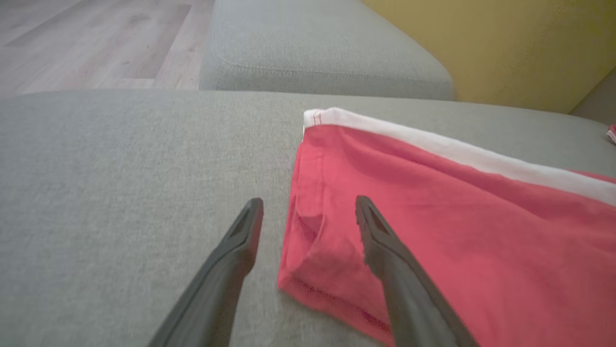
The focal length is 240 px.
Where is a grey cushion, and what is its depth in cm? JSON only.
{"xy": [294, 46], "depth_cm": 43.7}
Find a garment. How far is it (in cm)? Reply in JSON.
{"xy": [501, 220], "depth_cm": 13.5}
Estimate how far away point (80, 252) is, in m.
0.120
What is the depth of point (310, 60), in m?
0.430
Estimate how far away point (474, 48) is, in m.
0.523
